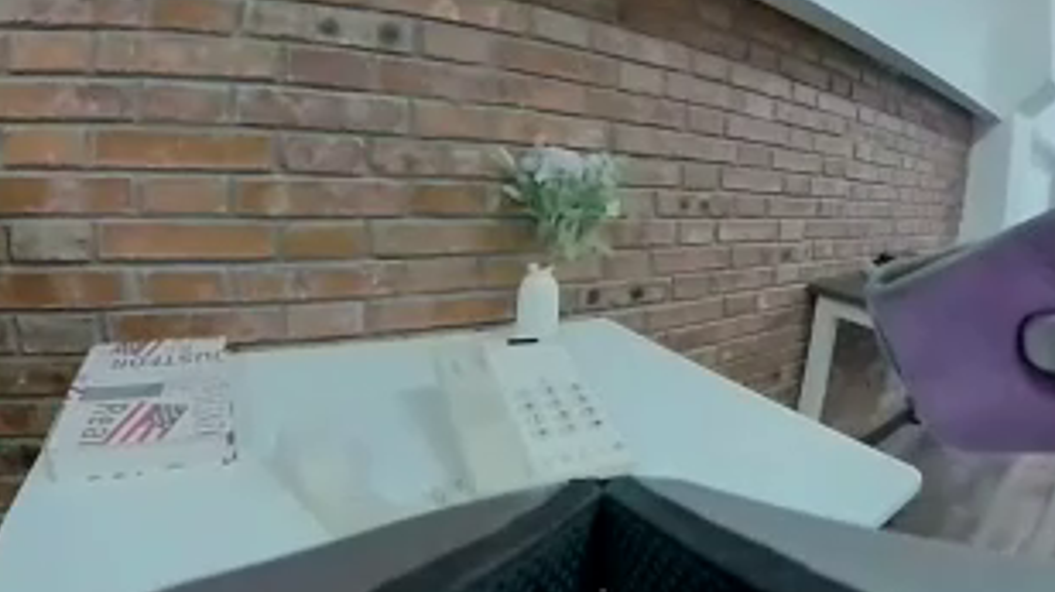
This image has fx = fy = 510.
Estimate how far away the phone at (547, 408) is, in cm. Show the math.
Real size ≈ 14.8 cm
Edges: (453, 423), (599, 400)
Apparent size = √((599 − 453)² + (423 − 400)²) = 148 px
Distance from the camera = focal length × real size ÷ apparent size = 510 × 14.8 ÷ 148 = 51.0 cm
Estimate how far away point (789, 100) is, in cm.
123.1
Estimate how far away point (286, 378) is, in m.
0.579
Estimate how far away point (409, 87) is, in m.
0.717
